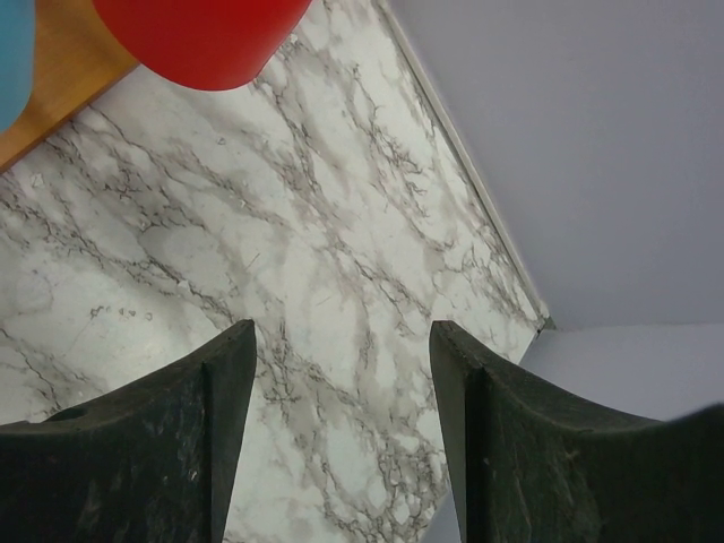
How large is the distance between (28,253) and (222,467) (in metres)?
0.279

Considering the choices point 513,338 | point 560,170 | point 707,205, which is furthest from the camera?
point 513,338

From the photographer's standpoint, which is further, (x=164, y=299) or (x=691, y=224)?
(x=691, y=224)

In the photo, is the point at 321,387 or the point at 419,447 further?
the point at 419,447

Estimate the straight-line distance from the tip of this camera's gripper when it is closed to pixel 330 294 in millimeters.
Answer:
306

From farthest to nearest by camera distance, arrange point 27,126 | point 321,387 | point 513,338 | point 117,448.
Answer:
1. point 513,338
2. point 321,387
3. point 27,126
4. point 117,448

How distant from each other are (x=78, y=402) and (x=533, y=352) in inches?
23.88

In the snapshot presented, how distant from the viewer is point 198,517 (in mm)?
94

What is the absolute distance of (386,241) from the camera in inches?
20.11

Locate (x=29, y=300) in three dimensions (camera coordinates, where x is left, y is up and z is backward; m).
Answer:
(0.227, -0.018, -0.298)

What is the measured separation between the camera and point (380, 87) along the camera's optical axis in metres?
0.535

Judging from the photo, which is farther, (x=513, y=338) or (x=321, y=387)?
(x=513, y=338)

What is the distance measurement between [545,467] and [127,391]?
0.255ft

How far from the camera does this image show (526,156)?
0.589 meters

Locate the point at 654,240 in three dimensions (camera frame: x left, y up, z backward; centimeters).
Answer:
(-36.6, 4.2, -55.6)

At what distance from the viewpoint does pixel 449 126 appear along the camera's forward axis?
2.010 ft

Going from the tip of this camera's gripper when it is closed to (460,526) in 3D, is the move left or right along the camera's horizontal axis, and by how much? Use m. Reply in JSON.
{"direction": "right", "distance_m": 0.031}

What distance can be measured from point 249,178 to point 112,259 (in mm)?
139

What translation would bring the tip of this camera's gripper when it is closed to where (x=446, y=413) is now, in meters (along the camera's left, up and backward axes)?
(-0.030, -0.022, 0.023)

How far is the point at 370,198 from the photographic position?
1.651ft

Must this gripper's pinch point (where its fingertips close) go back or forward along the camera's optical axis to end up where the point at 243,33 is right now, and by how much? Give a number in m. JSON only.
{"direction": "forward", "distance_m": 0.023}

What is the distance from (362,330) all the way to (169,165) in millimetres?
244

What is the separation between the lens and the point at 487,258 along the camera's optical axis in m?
0.629

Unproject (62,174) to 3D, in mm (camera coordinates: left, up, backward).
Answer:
(218, 72, -319)

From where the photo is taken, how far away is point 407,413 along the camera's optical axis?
50.1 centimetres

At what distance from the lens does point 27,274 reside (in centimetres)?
30.0

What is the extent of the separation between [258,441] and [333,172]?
275 millimetres
